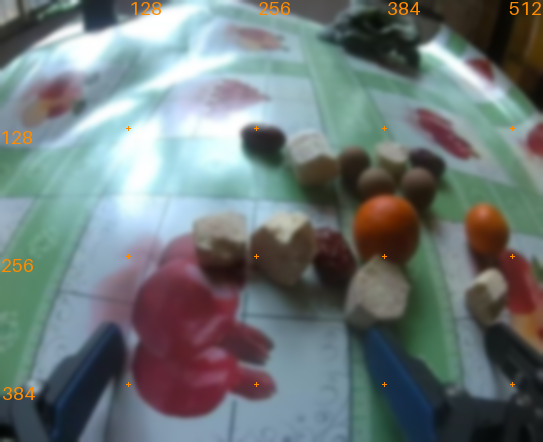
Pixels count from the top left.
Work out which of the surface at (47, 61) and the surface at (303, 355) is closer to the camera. The surface at (303, 355)
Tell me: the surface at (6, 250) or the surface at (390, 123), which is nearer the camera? The surface at (6, 250)
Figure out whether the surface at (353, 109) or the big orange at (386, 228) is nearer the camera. The big orange at (386, 228)
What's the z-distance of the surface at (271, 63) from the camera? 31.5 centimeters
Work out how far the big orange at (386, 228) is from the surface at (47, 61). 41.2 centimeters
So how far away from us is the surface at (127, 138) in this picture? 19.8 centimeters
